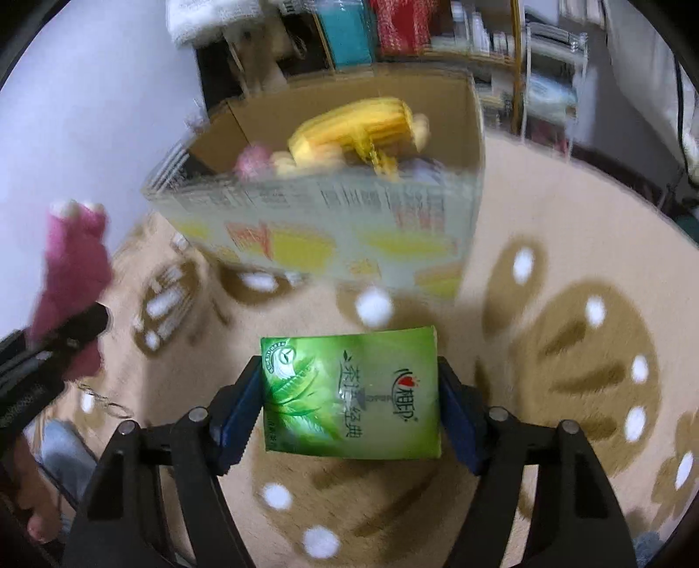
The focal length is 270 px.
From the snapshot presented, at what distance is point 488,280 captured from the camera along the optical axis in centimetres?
18.6

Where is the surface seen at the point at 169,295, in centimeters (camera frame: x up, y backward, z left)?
(-0.6, -25.9, 20.3)

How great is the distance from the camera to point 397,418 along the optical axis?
0.09 metres

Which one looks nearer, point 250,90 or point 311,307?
point 311,307

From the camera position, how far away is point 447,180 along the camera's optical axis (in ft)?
0.32

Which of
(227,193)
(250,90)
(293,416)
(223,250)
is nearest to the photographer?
(293,416)

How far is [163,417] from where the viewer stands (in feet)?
0.63

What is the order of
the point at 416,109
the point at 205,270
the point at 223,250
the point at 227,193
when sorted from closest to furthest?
1. the point at 227,193
2. the point at 416,109
3. the point at 223,250
4. the point at 205,270

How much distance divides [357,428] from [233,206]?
0.15 m

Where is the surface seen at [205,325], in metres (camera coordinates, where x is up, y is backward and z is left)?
(-0.034, -0.229, 0.136)

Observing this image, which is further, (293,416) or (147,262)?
(147,262)

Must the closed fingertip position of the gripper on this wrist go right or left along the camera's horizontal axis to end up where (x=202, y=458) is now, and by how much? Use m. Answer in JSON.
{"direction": "left", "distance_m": 0.038}

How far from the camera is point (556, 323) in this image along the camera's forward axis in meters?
0.15

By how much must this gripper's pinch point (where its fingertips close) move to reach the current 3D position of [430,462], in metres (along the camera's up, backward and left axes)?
(-0.071, -0.009, -0.050)

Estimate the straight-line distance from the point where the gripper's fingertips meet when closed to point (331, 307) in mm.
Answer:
82

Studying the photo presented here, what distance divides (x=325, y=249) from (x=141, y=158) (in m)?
1.21

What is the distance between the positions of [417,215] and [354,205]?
0.03 meters

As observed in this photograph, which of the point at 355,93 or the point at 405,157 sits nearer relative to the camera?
the point at 405,157

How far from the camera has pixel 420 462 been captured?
5.50 inches

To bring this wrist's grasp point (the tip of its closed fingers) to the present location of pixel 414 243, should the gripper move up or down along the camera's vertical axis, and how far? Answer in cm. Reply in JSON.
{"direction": "up", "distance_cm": 6.2}

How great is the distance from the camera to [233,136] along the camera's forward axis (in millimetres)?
245

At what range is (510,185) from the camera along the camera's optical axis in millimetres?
228

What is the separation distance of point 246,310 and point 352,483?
16.4 cm

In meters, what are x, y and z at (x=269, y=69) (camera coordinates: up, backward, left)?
(0.869, -0.761, 0.308)

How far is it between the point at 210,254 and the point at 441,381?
0.24 meters

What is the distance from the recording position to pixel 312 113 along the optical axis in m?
0.22

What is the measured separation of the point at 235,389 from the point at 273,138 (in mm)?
274
